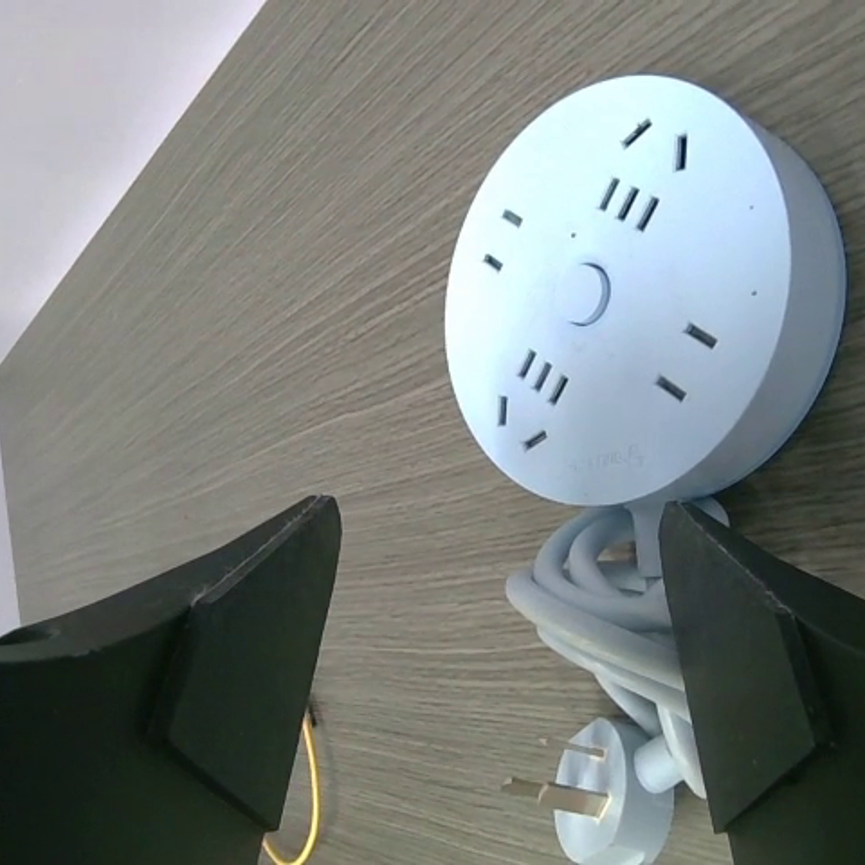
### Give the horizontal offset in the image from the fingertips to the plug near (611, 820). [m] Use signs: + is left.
-0.028

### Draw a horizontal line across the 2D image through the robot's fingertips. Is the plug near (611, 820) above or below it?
below

